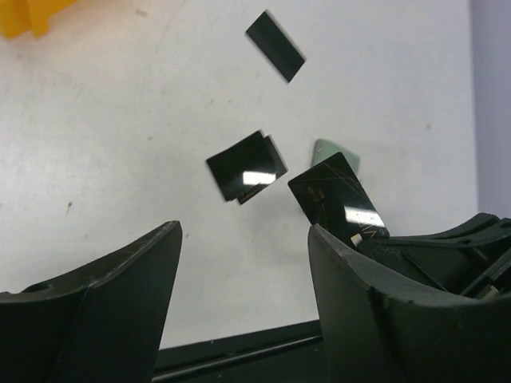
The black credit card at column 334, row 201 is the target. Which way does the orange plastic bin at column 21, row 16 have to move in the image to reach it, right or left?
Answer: right
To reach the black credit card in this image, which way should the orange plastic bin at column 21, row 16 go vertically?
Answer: down
